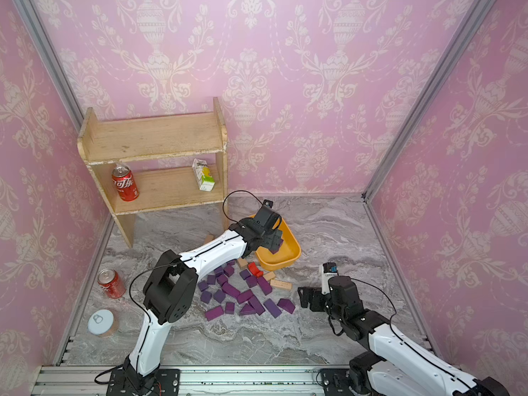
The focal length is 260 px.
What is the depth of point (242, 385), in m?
0.768
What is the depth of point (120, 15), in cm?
73.5
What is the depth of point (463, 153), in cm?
77.2
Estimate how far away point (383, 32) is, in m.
0.757
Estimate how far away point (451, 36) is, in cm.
76.2
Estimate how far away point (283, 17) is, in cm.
73.6
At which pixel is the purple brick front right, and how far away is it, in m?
(274, 310), 0.887 m
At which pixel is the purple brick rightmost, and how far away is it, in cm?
(286, 304), 88.0 cm
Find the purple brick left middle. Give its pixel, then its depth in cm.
(205, 296), 90.8 cm
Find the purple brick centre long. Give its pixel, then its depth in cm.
(230, 290), 92.2 cm
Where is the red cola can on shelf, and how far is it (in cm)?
(124, 180), 83.9 cm
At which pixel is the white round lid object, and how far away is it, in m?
(100, 321), 0.814 m
